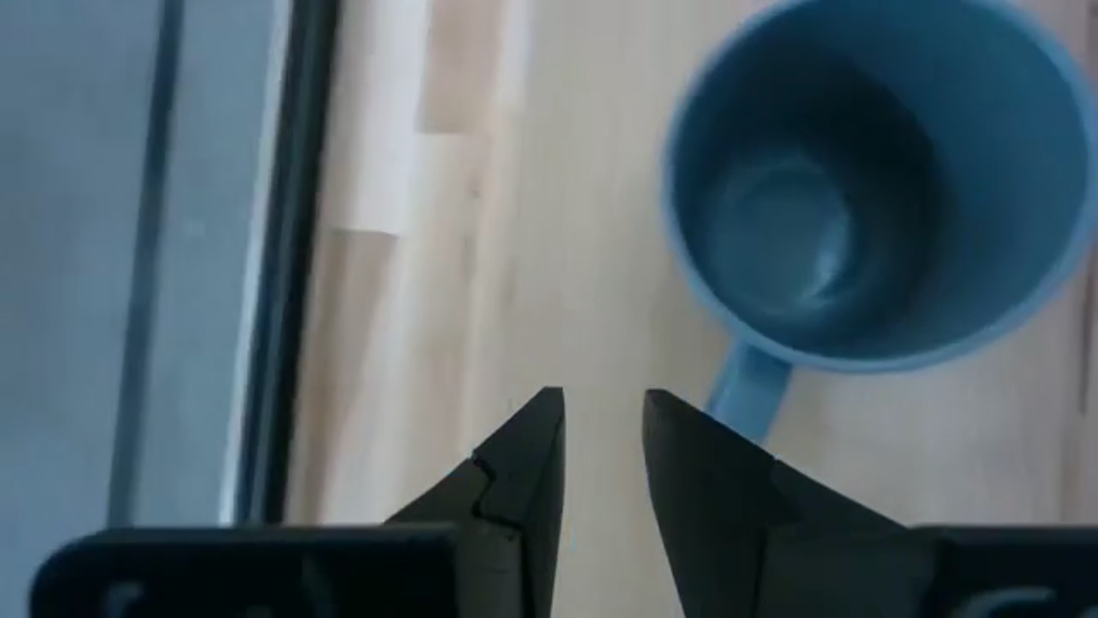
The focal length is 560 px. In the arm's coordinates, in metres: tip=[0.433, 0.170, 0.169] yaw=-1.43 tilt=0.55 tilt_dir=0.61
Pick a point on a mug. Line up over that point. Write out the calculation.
Mug: at (858, 172)
Going straight down, the gripper lands at: (658, 400)
Gap right in the image ~ 0.071 m
Gap up in the image ~ 0.077 m
Image right, in the arm's axes = (cos(yaw), sin(yaw)) = (cos(-1.43), sin(-1.43)) = (0.140, -0.990)
Image up, in the arm's axes = (-sin(yaw), cos(yaw)) = (0.990, 0.140)
Move = gap right * image right + gap up * image up = 0.071 * (0.140, -0.990) + 0.077 * (0.990, 0.140) = (0.086, -0.060) m
New position = tip + move = (0.433, 0.170) + (0.086, -0.060) = (0.519, 0.110) m
Length of the move = sqrt(0.086**2 + (-0.060)**2) = 0.105 m
Lined up before moving (within 0.02 m)? 0.105 >= 0.02, so no
